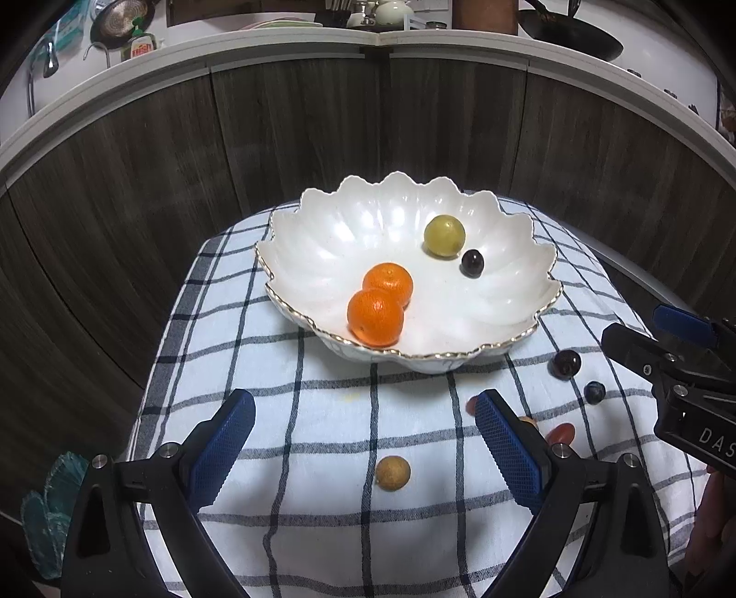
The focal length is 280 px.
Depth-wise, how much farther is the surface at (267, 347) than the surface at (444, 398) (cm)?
3.3 cm
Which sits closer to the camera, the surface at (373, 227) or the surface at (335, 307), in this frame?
the surface at (335, 307)
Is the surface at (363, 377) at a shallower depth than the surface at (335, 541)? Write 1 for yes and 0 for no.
0
